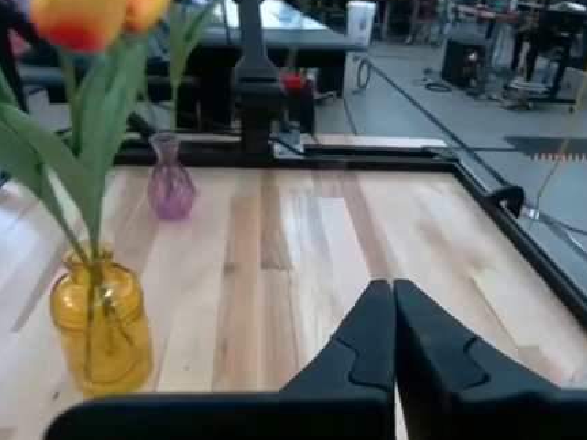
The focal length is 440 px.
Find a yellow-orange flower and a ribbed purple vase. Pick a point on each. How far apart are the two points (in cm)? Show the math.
Yellow-orange flower: pixel (76, 6), depth ≈ 18.7 cm
Ribbed purple vase: pixel (170, 188), depth ≈ 57.1 cm
Gap across the image ≈ 12.4 cm
Depth gap = 57.1 - 18.7 = 38.4 cm
Distance = √(gap across the image² + depth gap²) = √(12.4² + 38.4²) = 40.4 cm
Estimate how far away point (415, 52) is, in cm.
595.1
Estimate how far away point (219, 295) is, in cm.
48.0
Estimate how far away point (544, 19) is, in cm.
466.0
